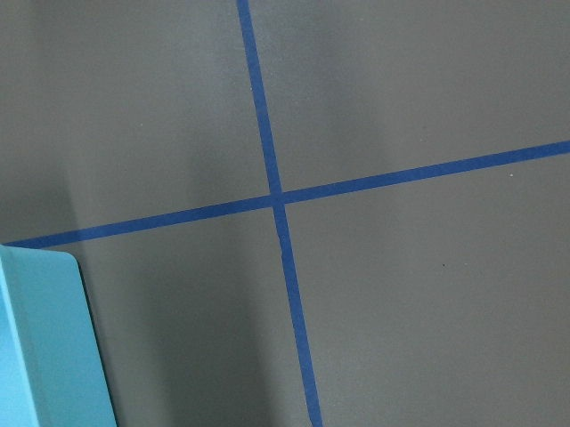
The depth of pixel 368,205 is 34.3cm.
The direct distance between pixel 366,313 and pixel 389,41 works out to 23.0cm.
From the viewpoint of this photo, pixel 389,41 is 34.8cm away.
